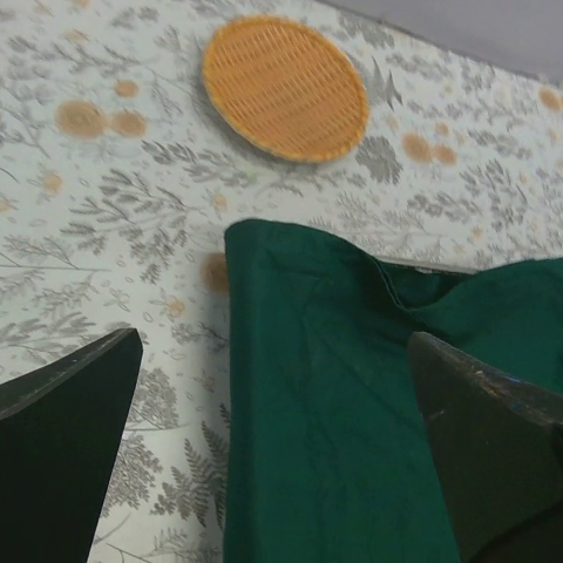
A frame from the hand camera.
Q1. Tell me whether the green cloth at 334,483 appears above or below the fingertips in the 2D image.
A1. below

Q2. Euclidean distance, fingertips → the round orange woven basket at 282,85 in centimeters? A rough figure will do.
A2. 40

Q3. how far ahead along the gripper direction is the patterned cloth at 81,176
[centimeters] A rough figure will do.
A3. 23

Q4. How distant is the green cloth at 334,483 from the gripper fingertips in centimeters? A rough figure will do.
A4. 20

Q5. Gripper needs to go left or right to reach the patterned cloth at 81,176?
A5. left

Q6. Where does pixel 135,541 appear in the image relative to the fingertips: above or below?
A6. below

